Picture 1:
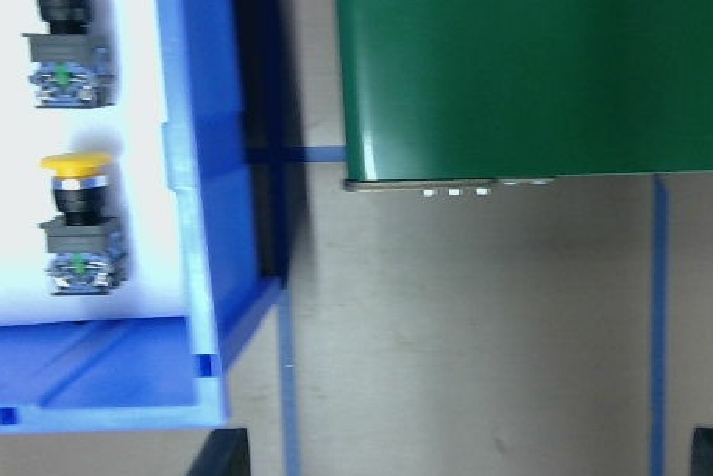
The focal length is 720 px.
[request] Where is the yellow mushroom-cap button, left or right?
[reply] left
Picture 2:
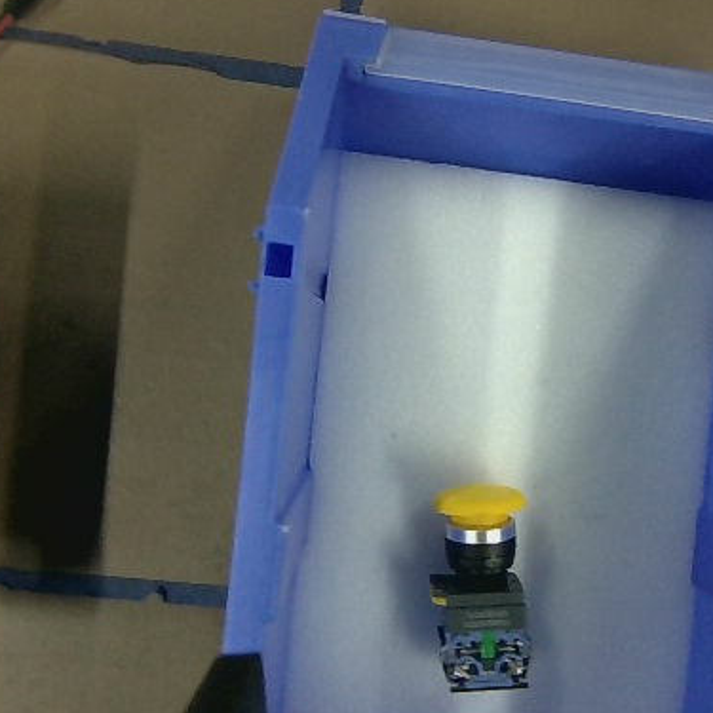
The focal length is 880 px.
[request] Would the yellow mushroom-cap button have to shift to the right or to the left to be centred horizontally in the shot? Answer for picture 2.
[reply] left
